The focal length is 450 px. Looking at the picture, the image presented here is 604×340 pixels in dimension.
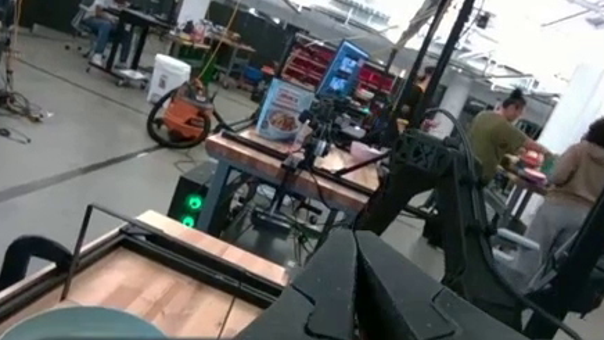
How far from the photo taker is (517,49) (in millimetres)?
4584

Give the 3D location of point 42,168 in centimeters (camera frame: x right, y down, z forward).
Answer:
(-166.8, -0.9, 292.5)

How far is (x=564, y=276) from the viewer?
0.703 meters

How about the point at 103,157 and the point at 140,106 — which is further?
the point at 140,106

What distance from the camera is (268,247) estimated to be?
2.696m

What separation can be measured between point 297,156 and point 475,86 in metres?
3.555

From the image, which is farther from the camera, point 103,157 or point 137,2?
point 137,2

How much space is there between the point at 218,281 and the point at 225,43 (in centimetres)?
465.8

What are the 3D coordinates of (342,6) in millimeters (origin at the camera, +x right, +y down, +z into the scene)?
(454, -1805, 4946)

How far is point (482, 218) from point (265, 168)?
1.340 m

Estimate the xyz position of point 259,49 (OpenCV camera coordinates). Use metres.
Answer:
(-0.481, -1.384, 5.183)

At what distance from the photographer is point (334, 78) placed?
3087 mm

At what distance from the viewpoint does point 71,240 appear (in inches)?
91.45

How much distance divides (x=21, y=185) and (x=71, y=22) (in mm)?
3718

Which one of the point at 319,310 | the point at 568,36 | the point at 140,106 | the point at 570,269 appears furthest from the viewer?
the point at 140,106

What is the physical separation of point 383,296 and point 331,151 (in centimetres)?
214.2

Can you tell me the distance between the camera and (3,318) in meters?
0.545

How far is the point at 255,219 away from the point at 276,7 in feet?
10.491

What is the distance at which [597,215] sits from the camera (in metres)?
0.678

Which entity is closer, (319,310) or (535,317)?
(319,310)

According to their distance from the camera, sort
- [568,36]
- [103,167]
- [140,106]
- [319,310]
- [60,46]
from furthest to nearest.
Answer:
[60,46] > [140,106] > [568,36] > [103,167] > [319,310]

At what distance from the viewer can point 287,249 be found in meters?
2.758

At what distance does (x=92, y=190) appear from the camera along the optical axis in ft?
9.473
